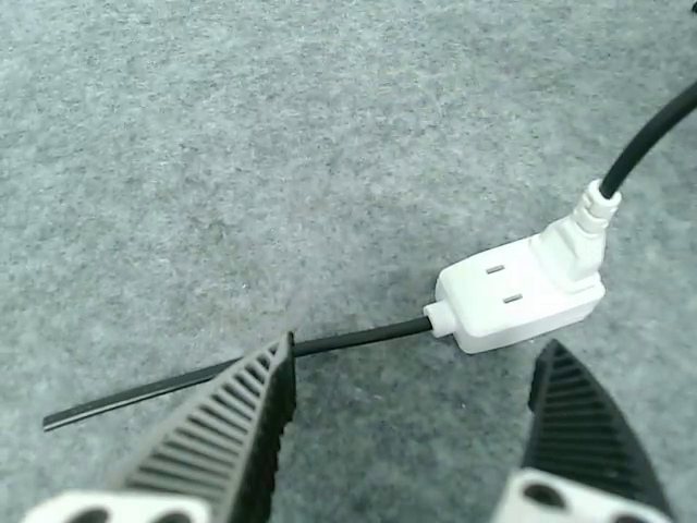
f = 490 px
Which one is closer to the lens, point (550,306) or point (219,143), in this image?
Point (550,306) is closer to the camera.
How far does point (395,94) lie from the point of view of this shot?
Depth: 20.0 centimetres.
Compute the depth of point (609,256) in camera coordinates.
Maybe 16.2 centimetres.
